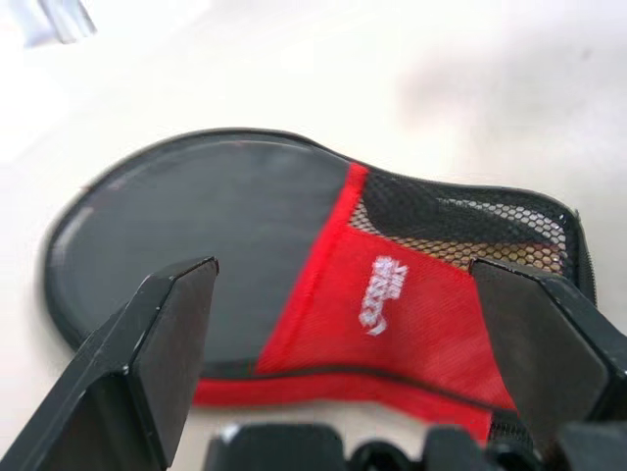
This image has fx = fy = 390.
Point <279, 138> — depth (cm)? Say it as you would aloud. Twenty-six centimetres
Is point <363, 170> more in the foreground than the small white logo at pixel <379, 290>? Write 1 for yes and 0 for no. 0
is point <304, 276> closer than 40 centimetres to the camera
Write 1 for yes and 0 for no. 1
